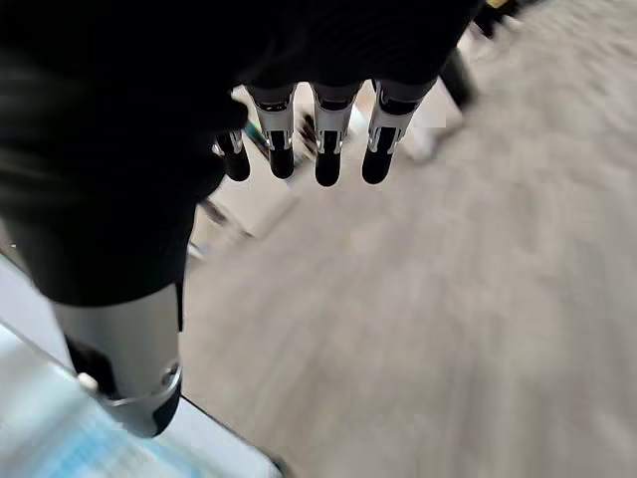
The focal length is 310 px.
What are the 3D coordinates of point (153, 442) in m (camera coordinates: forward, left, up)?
(0.219, 0.104, -0.131)

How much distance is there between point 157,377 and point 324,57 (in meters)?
0.087

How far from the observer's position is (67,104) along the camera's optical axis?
0.128 feet

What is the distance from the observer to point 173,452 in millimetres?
225

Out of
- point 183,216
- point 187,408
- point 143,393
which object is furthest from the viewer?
point 187,408

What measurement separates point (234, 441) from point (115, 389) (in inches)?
8.55

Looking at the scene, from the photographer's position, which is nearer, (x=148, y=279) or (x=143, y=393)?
(x=148, y=279)

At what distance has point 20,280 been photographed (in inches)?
7.75

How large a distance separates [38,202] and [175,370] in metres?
0.065

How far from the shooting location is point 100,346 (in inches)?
2.60

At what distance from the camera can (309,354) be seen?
0.882 m

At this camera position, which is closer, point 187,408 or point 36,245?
point 36,245

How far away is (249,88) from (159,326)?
68 mm

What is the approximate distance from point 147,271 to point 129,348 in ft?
0.075

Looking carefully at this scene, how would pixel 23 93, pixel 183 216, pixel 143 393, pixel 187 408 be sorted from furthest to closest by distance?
pixel 187 408, pixel 143 393, pixel 183 216, pixel 23 93

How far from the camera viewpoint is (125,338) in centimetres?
6.7

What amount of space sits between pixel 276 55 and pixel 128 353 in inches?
2.67

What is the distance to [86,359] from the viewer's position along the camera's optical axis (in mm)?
73

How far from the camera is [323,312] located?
95.8cm

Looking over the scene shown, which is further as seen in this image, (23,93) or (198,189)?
(198,189)

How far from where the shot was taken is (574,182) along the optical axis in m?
0.884

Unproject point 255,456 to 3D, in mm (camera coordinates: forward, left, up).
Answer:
(267, 41, -171)

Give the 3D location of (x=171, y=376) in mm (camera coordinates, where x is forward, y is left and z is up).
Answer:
(91, 38, -36)
